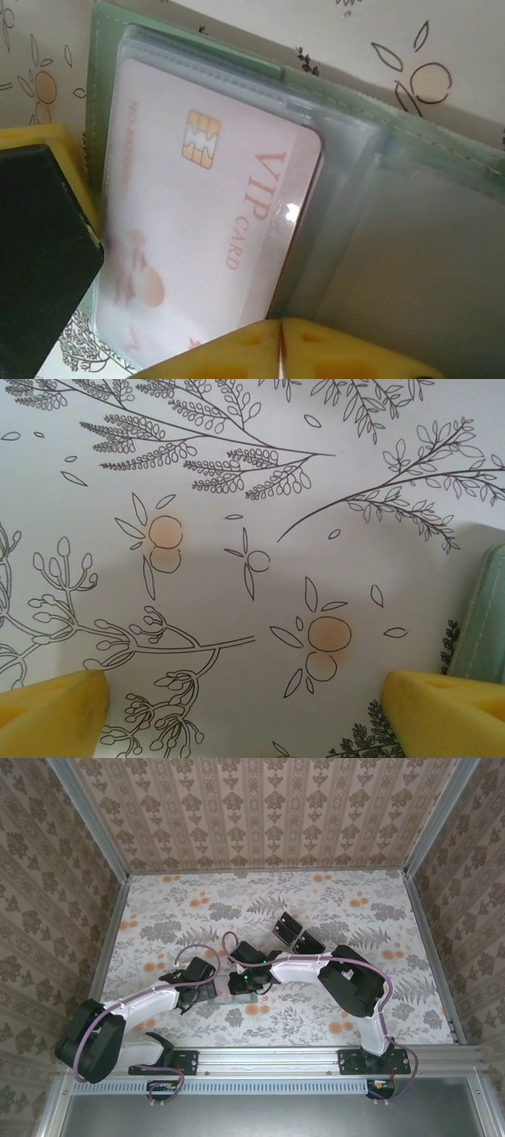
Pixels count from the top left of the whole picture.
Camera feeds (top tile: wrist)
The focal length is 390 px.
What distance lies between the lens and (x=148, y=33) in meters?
0.100

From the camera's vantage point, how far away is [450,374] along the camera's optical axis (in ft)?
0.247

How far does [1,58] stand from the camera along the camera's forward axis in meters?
0.150

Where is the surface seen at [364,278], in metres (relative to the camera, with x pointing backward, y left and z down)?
(-0.081, -0.024, 0.019)

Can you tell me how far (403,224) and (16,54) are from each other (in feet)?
0.477

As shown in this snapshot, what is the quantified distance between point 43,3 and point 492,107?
0.445ft

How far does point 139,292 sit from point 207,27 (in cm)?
7.5

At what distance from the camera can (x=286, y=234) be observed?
0.084 meters

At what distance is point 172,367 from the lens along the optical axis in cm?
6.9

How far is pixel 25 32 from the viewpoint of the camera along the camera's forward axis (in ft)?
0.453

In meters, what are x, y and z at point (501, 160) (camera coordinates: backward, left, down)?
(-0.064, -0.043, -0.005)

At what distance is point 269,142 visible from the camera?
8.1 centimetres

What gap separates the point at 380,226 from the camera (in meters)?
0.077

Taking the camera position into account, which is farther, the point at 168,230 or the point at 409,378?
the point at 168,230

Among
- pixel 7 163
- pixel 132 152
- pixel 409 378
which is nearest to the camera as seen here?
pixel 409 378

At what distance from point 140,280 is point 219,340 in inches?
1.66

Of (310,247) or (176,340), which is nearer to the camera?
(310,247)
